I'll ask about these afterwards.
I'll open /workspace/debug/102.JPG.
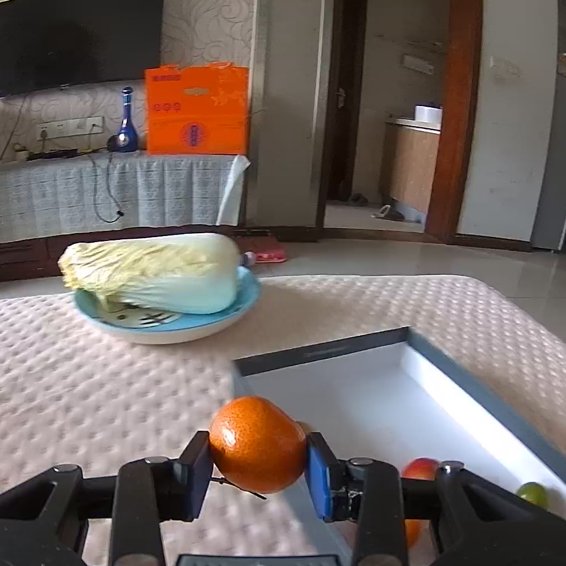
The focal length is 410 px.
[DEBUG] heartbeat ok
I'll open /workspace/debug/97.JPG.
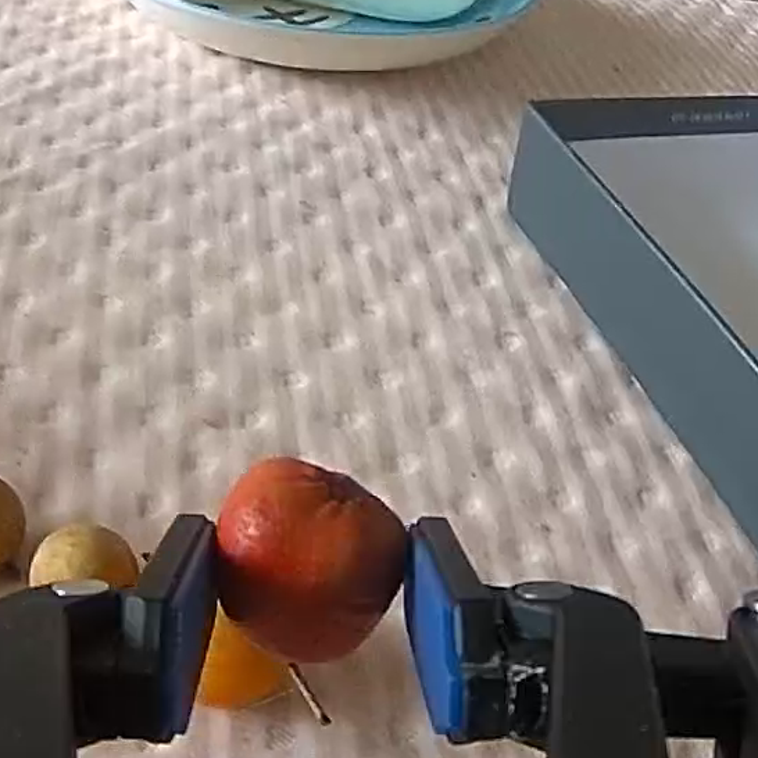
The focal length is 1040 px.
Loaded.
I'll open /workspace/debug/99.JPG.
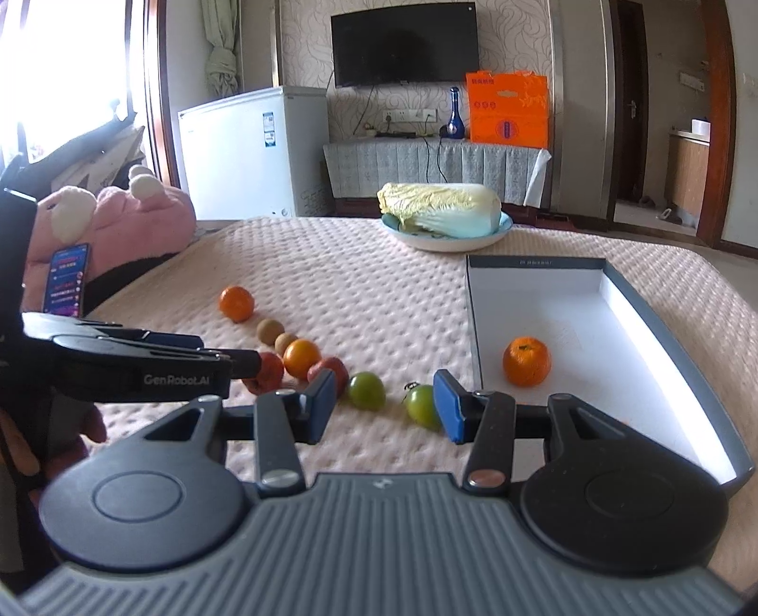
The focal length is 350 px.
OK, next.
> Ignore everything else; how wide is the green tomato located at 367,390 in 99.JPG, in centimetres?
Just about 2.8 cm.
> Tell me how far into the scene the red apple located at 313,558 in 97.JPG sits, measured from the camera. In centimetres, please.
Roughly 13.8 cm from the viewpoint.
